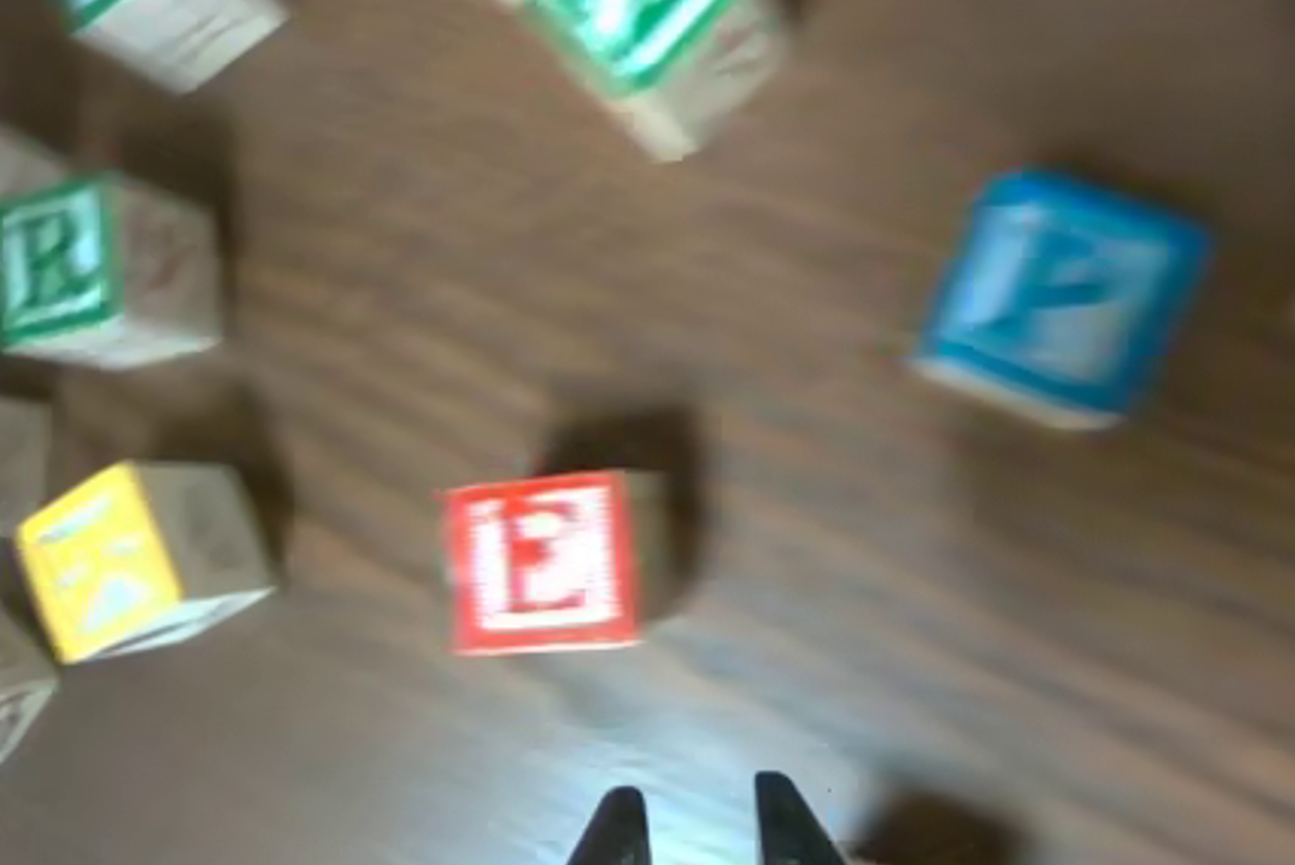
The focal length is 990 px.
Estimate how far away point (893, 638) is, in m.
0.18
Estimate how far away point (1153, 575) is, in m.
0.17
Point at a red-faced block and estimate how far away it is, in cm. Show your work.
Pixel: (556, 541)
Edges: (451, 568), (666, 556)
Size in pixels = sqrt((666 - 451)**2 + (568 - 556)**2) = 215 px
Real size ~ 3.9 cm
Depth = focal length * real size / size in pixels = 990 * 3.9 / 215 = 18.0 cm
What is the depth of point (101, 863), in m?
0.23
